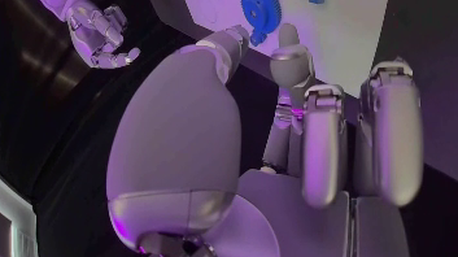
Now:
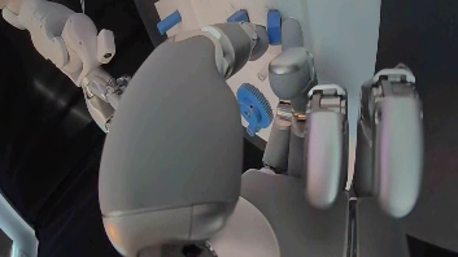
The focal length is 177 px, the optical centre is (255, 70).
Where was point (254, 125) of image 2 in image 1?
[261, 29]
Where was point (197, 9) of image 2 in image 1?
out of view
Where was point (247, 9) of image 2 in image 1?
out of view
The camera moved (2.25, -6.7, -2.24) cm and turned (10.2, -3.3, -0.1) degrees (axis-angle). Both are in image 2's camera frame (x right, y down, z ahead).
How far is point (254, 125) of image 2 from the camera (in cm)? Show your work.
Same point in image 1: (261, 29)
Lens distortion: too large to triangulate
Depth by eye ≈ 26.1 cm
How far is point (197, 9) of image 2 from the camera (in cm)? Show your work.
Same point in image 1: out of view, so can't triangulate
Depth by eye ≈ 23.6 cm
